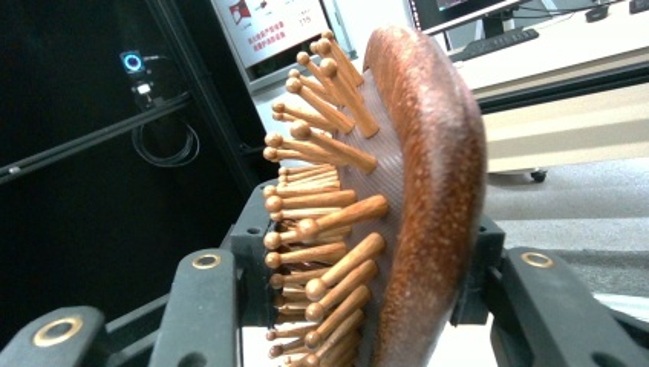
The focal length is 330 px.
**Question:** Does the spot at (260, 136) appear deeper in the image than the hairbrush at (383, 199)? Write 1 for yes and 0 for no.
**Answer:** 1

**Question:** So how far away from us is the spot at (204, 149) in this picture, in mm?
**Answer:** 1509 mm.

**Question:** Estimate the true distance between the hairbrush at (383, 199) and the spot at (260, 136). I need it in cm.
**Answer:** 144.0 cm.

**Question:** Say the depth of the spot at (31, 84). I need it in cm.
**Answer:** 106.9 cm.

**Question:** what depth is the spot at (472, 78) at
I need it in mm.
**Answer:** 1126 mm.

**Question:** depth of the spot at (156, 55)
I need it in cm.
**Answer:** 131.9 cm.

